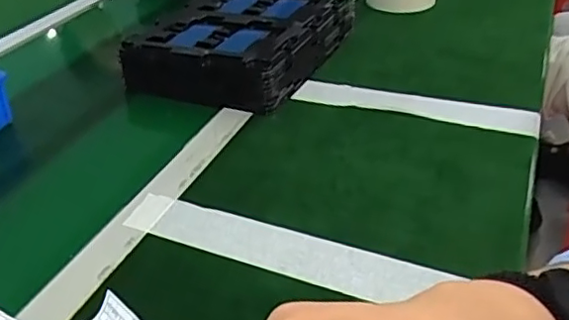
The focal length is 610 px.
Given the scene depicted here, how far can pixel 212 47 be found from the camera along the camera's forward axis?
2.415 ft

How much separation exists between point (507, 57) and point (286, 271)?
1.620ft

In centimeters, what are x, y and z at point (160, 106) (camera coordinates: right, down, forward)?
(-16.2, -7.0, 78.5)

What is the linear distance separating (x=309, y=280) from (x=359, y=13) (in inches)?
22.45

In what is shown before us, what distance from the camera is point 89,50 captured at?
1580 mm

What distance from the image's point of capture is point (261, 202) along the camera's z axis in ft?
1.85

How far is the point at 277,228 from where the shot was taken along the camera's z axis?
21.38 inches

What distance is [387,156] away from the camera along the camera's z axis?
2.071 ft

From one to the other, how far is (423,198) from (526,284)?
303 mm

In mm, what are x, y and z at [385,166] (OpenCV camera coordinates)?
(100, 6, 617)

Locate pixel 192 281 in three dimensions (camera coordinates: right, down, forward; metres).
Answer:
(-0.075, 0.098, 0.498)

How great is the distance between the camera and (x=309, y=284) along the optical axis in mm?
487

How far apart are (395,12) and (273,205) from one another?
1.719ft

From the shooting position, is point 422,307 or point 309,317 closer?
point 309,317

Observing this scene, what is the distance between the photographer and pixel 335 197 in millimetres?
579

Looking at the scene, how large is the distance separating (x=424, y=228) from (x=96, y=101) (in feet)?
4.53

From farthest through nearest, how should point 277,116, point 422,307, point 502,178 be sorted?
point 277,116, point 502,178, point 422,307

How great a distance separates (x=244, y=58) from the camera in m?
0.68

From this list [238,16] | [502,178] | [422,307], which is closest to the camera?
[422,307]

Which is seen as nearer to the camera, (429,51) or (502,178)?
(502,178)

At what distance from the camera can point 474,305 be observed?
25.4 centimetres

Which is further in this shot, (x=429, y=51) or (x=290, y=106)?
(x=429, y=51)

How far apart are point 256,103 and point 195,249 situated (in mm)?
243
